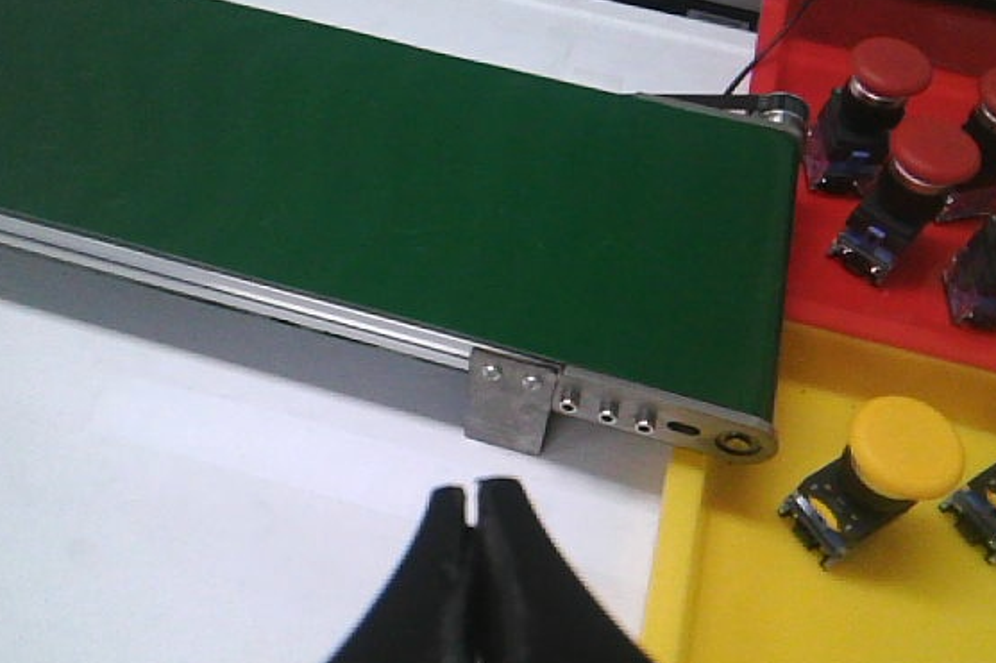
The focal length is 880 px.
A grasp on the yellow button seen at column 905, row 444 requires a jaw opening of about 0.036 meters.
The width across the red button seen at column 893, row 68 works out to 0.034 meters.
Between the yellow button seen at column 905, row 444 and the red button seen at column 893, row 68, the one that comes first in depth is the yellow button.
